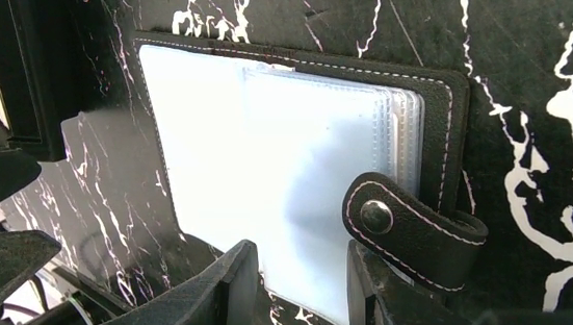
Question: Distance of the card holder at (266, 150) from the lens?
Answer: Roughly 0.17 metres from the viewpoint.

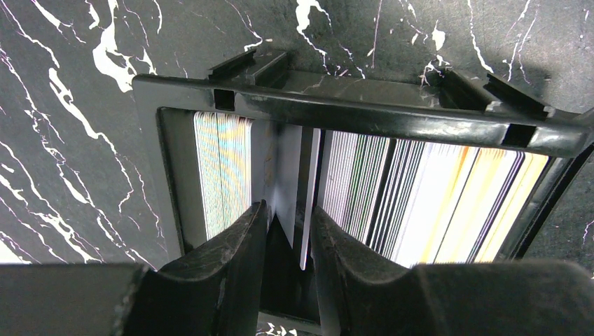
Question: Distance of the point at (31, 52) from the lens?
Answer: Roughly 0.20 metres from the viewpoint.

